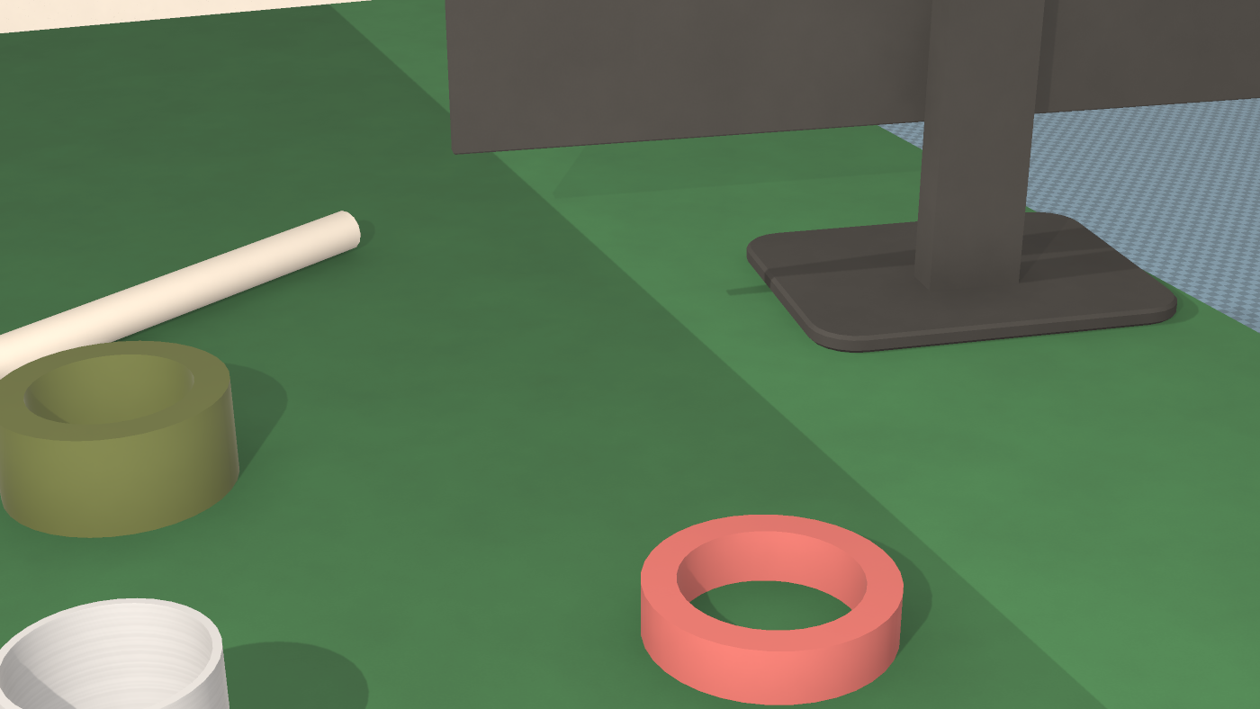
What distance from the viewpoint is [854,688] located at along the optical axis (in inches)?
26.90

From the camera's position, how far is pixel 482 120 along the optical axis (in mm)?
957

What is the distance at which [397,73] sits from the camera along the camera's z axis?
1.506m

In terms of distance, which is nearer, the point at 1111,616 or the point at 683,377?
the point at 1111,616

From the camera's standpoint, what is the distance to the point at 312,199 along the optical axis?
1210mm

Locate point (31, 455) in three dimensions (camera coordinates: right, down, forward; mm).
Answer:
(-262, 44, 781)

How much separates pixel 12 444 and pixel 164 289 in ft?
0.752

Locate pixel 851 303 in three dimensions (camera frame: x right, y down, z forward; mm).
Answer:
(126, -29, 1013)

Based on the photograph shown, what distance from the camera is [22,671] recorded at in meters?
0.570

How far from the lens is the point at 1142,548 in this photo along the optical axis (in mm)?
782

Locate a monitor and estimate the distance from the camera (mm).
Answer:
[868, 80], 997 mm

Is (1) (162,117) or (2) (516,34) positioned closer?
(2) (516,34)

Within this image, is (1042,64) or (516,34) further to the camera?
(1042,64)

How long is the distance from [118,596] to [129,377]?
0.485ft

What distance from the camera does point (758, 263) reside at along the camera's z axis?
1.076 metres

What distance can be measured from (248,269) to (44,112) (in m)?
0.453

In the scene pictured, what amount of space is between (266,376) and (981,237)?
1.341ft

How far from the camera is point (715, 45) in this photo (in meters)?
0.969
